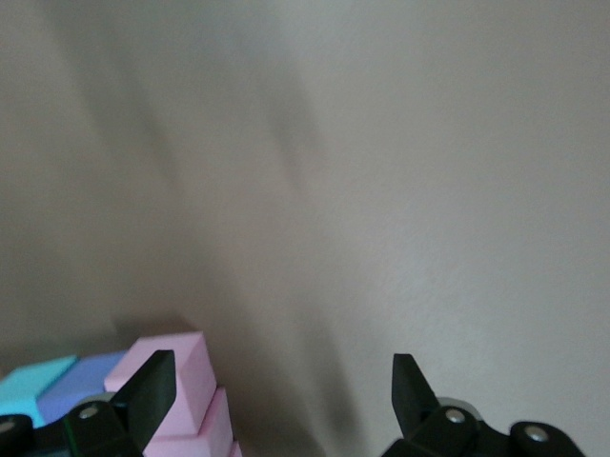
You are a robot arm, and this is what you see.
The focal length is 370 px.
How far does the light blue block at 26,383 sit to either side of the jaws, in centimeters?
It's 23 centimeters left.

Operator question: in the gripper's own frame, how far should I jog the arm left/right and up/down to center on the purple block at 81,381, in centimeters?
You'd move 18 centimeters left and 7 centimeters down.

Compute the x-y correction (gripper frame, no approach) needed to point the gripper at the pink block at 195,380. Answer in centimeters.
Go 8 centimeters left and 7 centimeters down.

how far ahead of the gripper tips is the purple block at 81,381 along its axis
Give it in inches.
5 inches forward.

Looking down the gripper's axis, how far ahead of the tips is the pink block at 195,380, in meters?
Approximately 0.14 meters.

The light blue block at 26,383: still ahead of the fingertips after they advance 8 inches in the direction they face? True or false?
False.

